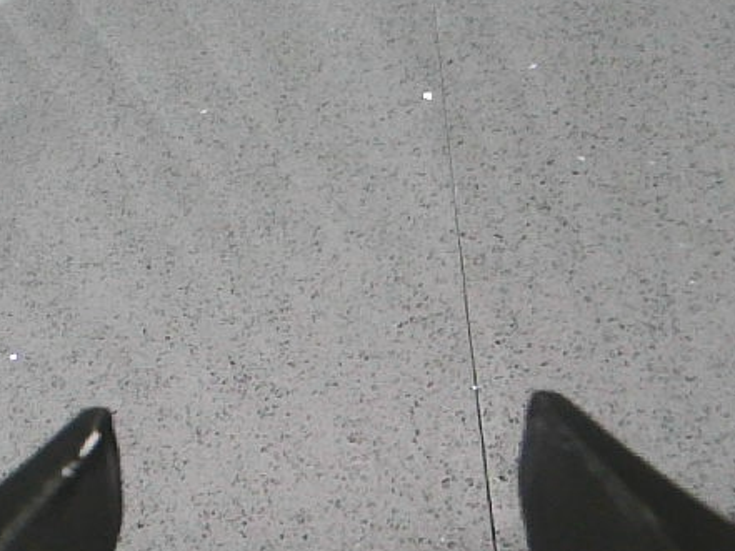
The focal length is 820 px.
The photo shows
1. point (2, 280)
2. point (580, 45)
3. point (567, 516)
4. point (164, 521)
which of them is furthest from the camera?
point (2, 280)

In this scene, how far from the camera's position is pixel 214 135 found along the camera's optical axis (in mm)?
506

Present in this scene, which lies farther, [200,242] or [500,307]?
[200,242]

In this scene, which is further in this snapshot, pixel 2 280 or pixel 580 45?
pixel 2 280

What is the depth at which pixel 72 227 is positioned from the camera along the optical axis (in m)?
0.50

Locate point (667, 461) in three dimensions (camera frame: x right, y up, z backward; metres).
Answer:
(0.113, -0.070, -0.325)

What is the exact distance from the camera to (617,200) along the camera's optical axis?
1.290ft

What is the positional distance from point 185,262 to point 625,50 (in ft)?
0.86

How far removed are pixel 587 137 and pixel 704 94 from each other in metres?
0.06

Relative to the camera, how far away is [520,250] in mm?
394

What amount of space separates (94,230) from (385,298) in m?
0.20

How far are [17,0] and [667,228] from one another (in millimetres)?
563

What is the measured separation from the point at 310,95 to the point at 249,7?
4.56 inches

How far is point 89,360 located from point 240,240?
10.4 centimetres

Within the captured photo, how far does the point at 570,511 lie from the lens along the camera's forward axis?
98 mm

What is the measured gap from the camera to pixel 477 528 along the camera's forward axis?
33.1cm

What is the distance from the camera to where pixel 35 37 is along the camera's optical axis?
0.63 m

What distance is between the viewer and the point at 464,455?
1.143 ft

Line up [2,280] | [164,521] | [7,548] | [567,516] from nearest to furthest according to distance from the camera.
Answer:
[7,548] < [567,516] < [164,521] < [2,280]

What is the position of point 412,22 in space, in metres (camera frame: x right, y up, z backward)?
(0.028, 0.157, -0.507)

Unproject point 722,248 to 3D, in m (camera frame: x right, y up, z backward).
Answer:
(0.152, 0.012, -0.365)

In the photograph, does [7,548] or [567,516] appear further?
[567,516]

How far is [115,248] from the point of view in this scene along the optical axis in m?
0.48
